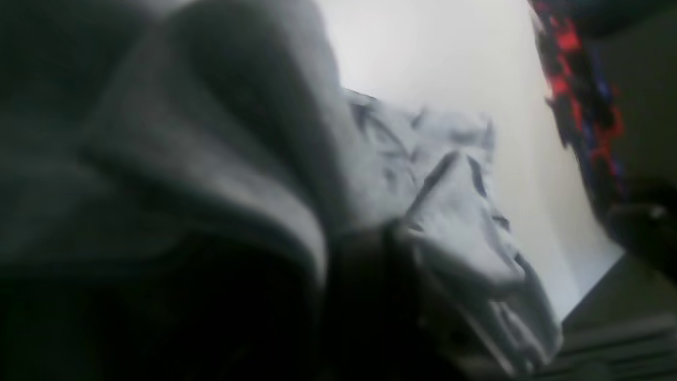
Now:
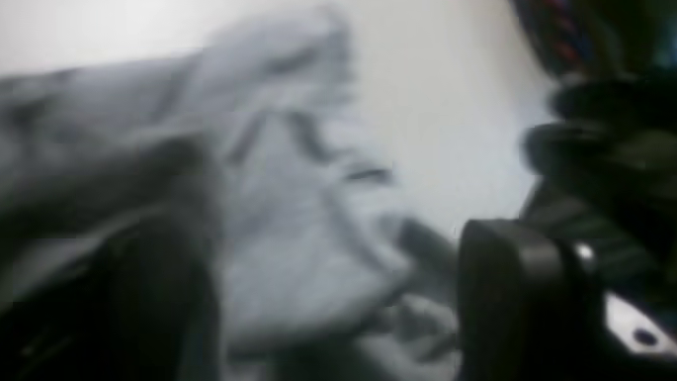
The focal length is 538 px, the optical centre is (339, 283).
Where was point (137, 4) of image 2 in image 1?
[402, 76]
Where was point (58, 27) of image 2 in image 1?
[374, 74]
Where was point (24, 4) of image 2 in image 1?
[364, 59]
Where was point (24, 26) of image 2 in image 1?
[363, 69]
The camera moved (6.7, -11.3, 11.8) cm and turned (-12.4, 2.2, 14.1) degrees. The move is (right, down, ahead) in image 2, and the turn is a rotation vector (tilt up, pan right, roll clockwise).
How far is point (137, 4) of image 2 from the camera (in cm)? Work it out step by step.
In image 1: (402, 76)
Lens distortion: small
Without the rotation = (402, 76) rotated by (12.4, -2.2, -14.1) degrees = (314, -79)
Disparity in x = 314 - 137 = 177 px
Pixels from centre = 314 - 339 = -25 px
Depth = (focal length * move right - pixels from centre * move ahead) / disparity = (538 * 6.7 - (-25) * 11.8) / 177 = (3604.6 - (-295)) / 177 = 3899.6 / 177 = 22.0 cm
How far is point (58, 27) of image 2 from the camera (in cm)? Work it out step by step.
In image 1: (374, 74)
Lens distortion: small
Without the rotation = (374, 74) rotated by (12.4, -2.2, -14.1) degrees = (283, -74)
Disparity in x = 283 - 58 = 225 px
Pixels from centre = 283 - 339 = -56 px
Depth = (focal length * move right - pixels from centre * move ahead) / disparity = (538 * 6.7 - (-56) * 11.8) / 225 = (3604.6 - (-660.8)) / 225 = 4265.4 / 225 = 19.0 cm
